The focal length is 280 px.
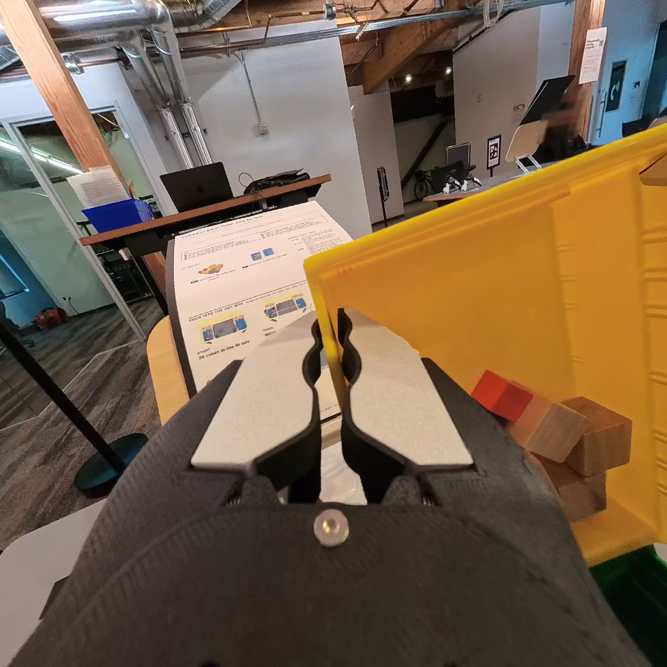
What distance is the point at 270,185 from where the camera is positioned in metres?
1.628

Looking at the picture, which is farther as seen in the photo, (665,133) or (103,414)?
(103,414)

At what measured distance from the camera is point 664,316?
0.531 ft

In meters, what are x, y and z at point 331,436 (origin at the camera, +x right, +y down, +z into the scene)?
(-0.003, 0.123, 0.333)

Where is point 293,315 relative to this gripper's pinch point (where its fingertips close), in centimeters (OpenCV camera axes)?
(-5.7, -1.5, 24.9)

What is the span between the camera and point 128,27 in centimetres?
199.8

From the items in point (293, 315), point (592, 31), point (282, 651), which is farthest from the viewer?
point (592, 31)

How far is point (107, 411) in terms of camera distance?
7.401 ft

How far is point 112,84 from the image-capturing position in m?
2.764

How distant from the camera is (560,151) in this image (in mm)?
2426

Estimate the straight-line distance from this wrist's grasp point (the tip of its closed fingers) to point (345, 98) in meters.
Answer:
5.182

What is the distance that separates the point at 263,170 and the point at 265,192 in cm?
311.7

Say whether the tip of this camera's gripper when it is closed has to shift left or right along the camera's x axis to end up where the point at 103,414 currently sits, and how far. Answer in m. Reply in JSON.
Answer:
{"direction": "left", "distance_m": 1.837}

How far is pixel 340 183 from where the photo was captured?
14.460ft

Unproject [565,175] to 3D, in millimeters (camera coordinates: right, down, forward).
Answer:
(99, -67, 119)

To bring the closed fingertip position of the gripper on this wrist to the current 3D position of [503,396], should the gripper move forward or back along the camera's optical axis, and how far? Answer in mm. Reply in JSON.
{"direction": "forward", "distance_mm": 52}

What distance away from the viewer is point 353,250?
0.115 m

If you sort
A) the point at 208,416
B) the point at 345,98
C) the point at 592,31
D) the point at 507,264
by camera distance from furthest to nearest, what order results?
the point at 345,98
the point at 592,31
the point at 507,264
the point at 208,416

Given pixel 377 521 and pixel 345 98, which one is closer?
pixel 377 521

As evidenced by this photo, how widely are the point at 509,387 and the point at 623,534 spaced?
14.0 cm

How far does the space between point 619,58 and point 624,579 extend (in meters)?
8.462

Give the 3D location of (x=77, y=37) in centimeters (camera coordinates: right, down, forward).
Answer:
(-176.2, -204.0, 193.0)

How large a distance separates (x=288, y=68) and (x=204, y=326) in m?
4.848

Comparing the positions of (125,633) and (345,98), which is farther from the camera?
(345,98)

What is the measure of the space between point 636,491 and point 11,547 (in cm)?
89.6

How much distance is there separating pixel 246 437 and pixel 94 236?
1.616m

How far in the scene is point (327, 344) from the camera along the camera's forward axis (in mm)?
117
